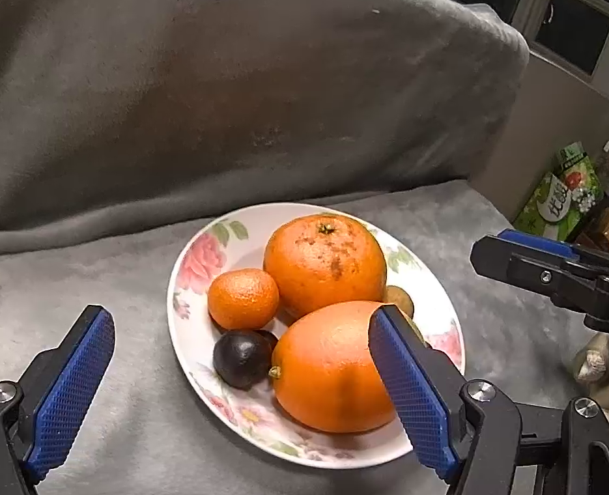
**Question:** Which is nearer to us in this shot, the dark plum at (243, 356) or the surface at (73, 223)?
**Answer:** the dark plum at (243, 356)

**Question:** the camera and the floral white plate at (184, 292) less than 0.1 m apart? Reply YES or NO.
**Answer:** NO

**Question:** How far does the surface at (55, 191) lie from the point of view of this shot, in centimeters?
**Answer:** 21.4 cm

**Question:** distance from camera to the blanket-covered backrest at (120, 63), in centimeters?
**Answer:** 17.5 cm

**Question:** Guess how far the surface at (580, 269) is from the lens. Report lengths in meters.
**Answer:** 0.143 m

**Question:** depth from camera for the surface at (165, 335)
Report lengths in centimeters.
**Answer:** 21.3 cm

